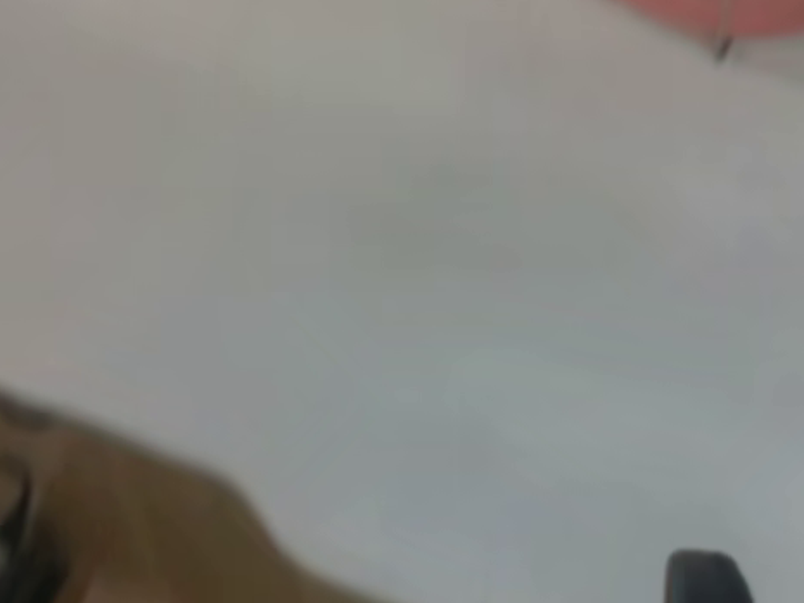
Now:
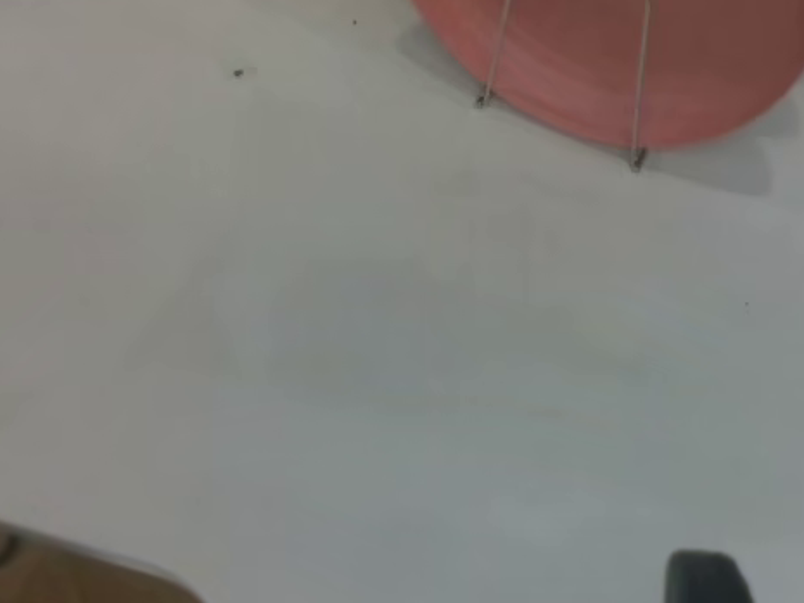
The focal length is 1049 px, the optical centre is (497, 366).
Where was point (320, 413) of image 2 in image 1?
[376, 308]
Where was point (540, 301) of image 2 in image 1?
[608, 200]
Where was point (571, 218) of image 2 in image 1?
[646, 111]
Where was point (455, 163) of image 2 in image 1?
[525, 45]
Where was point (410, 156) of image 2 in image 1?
[477, 36]
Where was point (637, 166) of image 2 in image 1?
[719, 56]
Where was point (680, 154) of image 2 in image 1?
[766, 45]
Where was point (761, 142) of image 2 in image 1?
out of view
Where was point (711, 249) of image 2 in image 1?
[794, 151]
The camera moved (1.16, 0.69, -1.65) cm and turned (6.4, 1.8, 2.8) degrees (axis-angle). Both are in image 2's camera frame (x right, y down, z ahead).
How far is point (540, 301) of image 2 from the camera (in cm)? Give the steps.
In image 1: (608, 200)
Lens distortion: small
With the camera's turn undone = (608, 200) rotated by (-6.4, -1.8, -2.8) degrees = (568, 314)
Shift in x = 568 − 540 = 28 px
Pixels from centre = 568 − 497 = 71 px
Depth = (focal length × move right − pixels from centre × move ahead) / shift = (1049 × 1.16 − 71 × (-1.65)) / 28 = (1216.84 − (-117.15)) / 28 = 1333.99 / 28 = 47.6 cm
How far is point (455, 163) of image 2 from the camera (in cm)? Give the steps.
In image 1: (525, 45)
Lens distortion: small
With the camera's turn undone = (525, 45) rotated by (-6.4, -1.8, -2.8) degrees = (479, 169)
Shift in x = 479 − 455 = 24 px
Pixels from centre = 479 − 497 = -18 px
Depth = (focal length × move right − pixels from centre × move ahead) / shift = (1049 × 1.16 − (-18) × (-1.65)) / 24 = (1216.84 − 29.7) / 24 = 1187.14 / 24 = 49.5 cm
